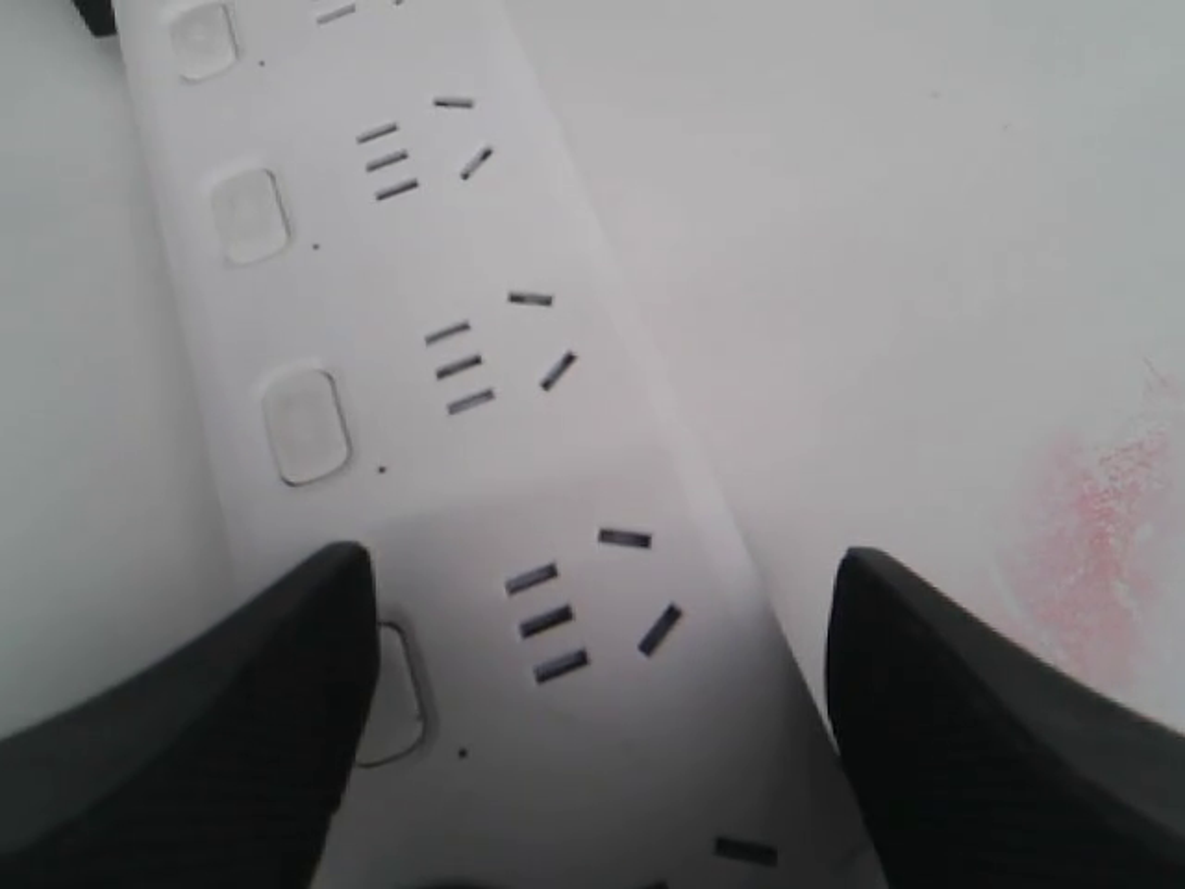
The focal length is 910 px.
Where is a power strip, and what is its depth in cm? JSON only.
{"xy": [430, 388], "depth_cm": 13.7}
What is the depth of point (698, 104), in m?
0.18
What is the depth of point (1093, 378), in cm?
15.7
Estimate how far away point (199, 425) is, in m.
0.17
